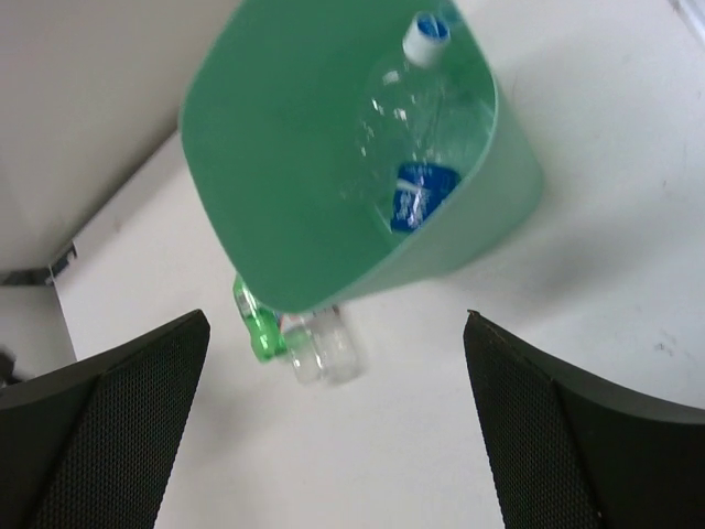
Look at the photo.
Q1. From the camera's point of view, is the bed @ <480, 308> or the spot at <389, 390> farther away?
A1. This image doesn't seem to have a bed in it.

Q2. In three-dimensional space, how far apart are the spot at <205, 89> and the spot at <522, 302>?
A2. ~35.7cm

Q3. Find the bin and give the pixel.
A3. <320, 165>

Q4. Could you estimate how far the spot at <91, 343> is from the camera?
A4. Close to 87.3cm.

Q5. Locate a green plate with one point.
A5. This image doesn't seem to have a green plate in it.

